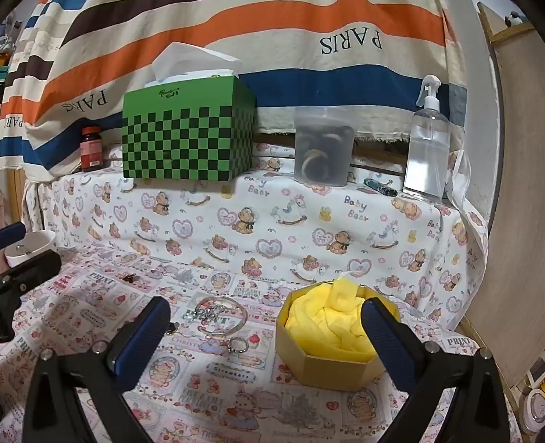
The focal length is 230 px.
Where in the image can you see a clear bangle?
(222, 314)

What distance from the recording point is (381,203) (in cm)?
26.6

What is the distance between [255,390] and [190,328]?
0.102m

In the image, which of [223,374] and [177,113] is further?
[177,113]

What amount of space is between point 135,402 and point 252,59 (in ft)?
1.511

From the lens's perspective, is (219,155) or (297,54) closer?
(219,155)

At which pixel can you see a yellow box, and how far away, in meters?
(326, 368), 0.143 meters

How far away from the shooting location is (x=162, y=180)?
0.982ft

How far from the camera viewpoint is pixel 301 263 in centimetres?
31.1

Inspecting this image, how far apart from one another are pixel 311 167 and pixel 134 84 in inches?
14.81

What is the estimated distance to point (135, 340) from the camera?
0.203 ft

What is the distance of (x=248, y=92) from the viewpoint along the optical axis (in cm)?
29.4

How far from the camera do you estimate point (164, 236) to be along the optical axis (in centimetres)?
32.8

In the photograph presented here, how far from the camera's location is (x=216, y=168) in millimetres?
263

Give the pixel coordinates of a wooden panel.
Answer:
[517,205]

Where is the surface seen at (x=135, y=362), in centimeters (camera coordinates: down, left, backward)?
(5.0, 4.9, -5.8)

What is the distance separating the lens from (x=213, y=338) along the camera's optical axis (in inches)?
7.93

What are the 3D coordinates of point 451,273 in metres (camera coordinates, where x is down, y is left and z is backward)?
(0.080, -0.294, -0.276)

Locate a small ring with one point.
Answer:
(237, 344)

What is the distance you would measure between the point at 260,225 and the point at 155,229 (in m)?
0.172
